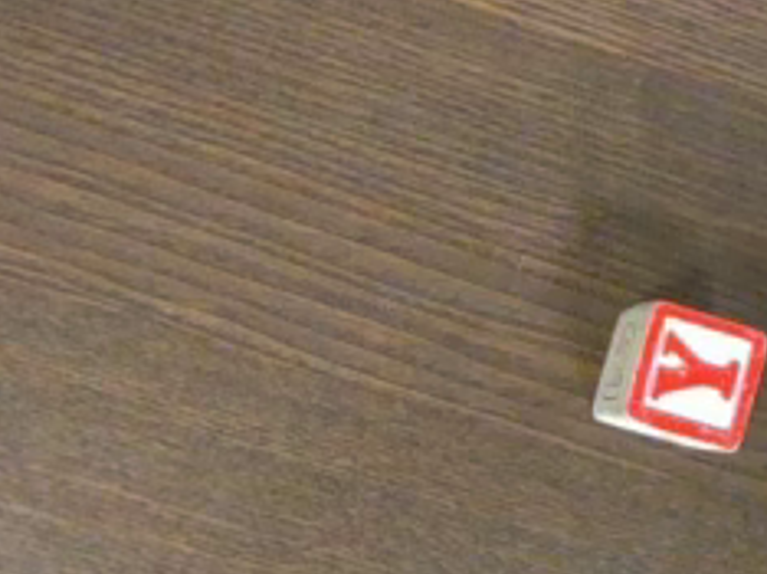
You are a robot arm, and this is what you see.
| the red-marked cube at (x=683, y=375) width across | 3.5 cm. |
